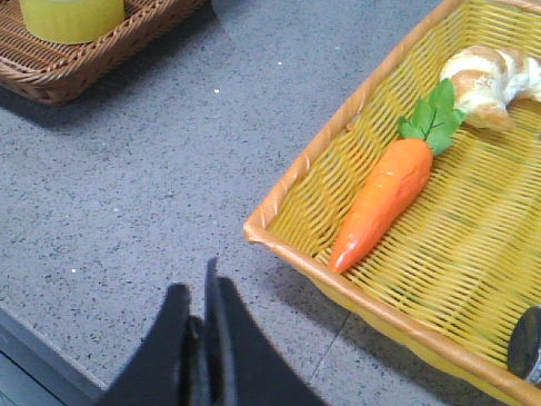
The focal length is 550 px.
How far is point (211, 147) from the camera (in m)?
0.49
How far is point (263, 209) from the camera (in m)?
0.35
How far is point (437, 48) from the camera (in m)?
0.51
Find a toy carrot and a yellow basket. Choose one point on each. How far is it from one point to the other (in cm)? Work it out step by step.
Toy carrot: at (399, 176), depth ≈ 40.9 cm
Yellow basket: at (460, 265), depth ≈ 39.3 cm
Gap in the image plane ≈ 7.3 cm
Depth gap = 40.9 - 39.3 = 1.6 cm
Total distance = √(gap in the image plane² + depth gap²) = √(7.3² + 1.6²) = 7.5 cm
